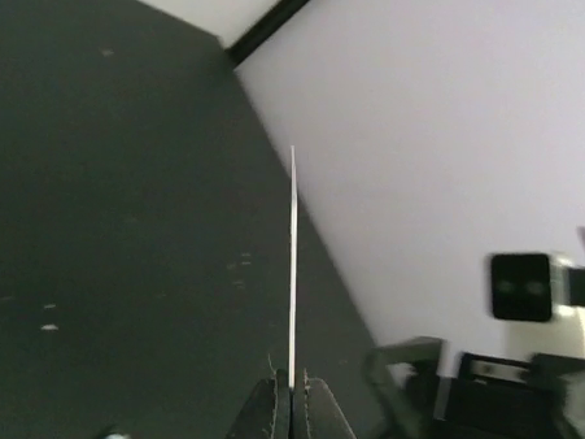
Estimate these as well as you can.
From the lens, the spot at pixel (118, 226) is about 49.4 cm away.
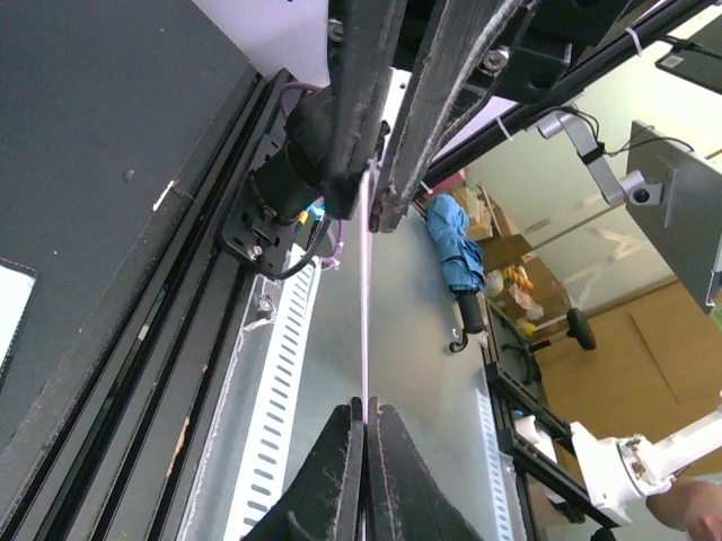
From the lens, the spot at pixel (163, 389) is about 29.0 cm away.
